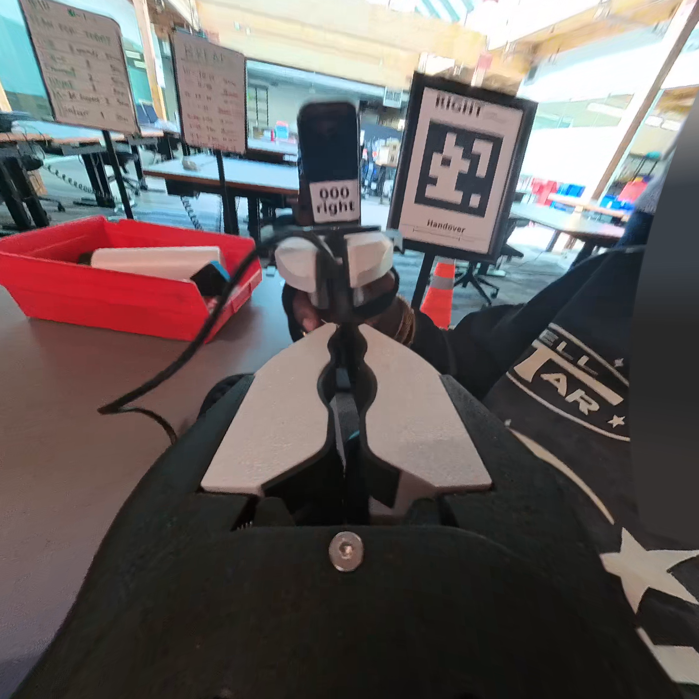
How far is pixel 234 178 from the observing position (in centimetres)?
154.8

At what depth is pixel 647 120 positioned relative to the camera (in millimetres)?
4061

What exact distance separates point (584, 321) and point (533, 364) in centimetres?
5.8

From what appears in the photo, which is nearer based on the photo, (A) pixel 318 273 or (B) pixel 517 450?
(B) pixel 517 450

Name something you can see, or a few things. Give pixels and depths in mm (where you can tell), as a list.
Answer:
- brown table (75,473): 257 mm
- red bin (113,302): 392 mm
- black cable (212,318)

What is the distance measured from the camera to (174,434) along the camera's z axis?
30.0 cm

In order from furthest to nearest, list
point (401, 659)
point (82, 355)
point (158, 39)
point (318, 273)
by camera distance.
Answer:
point (158, 39)
point (82, 355)
point (318, 273)
point (401, 659)

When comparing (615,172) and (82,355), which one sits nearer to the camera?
(82,355)

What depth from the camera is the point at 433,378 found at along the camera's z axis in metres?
0.093

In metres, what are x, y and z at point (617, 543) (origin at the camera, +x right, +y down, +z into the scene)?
(0.173, 0.125, 0.189)

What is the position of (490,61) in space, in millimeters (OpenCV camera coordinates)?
(2376, -4841, 4927)

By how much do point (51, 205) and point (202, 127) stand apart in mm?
3342

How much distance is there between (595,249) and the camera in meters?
2.100

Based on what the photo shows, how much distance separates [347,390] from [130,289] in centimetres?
30.6

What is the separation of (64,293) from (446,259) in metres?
1.455

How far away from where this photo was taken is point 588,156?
4350mm

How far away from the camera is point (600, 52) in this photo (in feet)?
13.981

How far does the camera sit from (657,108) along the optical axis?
4024 millimetres
